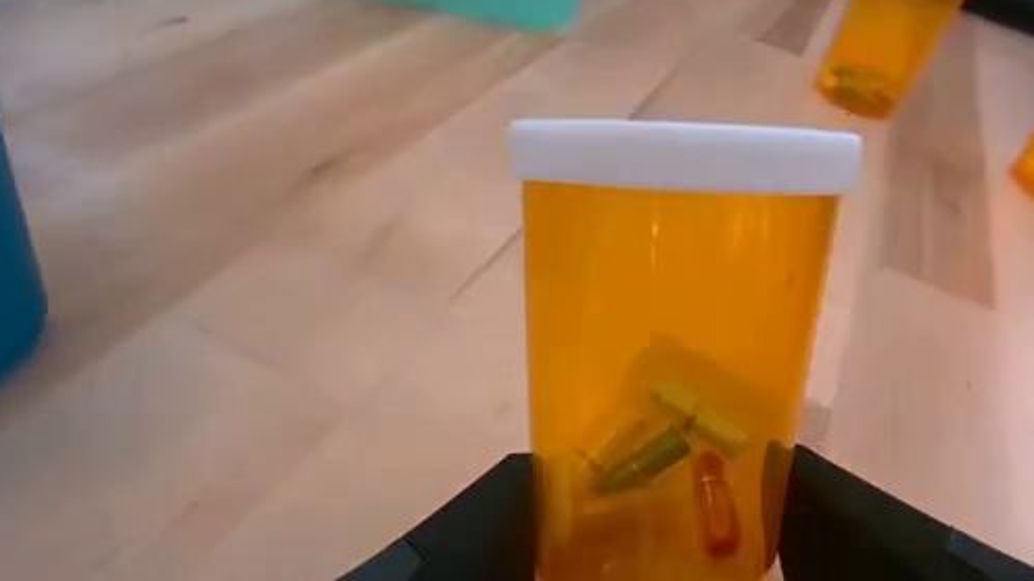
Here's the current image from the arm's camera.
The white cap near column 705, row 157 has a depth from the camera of 7.0 centimetres.
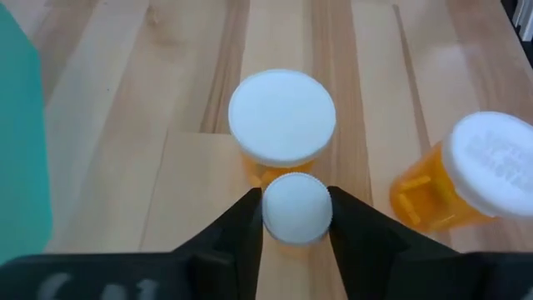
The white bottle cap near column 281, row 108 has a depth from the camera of 11.1 centimetres.
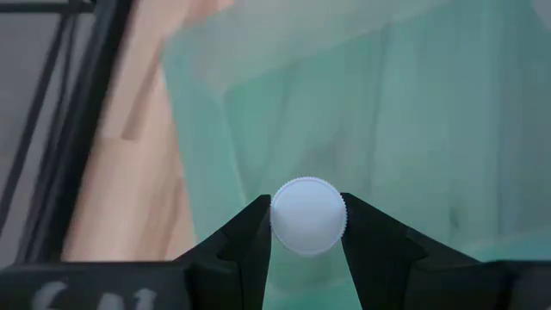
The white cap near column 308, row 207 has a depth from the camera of 9.9 centimetres.
